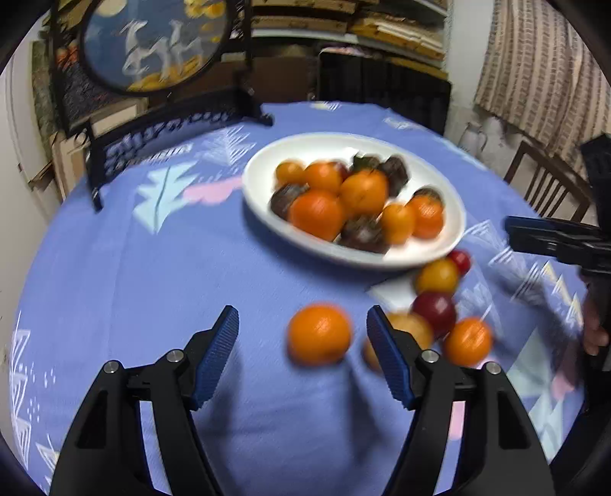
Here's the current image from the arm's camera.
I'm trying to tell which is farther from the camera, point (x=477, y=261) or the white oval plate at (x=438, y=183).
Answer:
white oval plate at (x=438, y=183)
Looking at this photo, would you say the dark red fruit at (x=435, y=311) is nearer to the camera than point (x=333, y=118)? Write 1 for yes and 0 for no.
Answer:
1
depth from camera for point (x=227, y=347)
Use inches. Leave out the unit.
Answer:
3.9
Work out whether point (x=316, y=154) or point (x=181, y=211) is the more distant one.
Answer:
point (x=316, y=154)
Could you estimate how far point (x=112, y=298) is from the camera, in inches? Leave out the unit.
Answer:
6.4
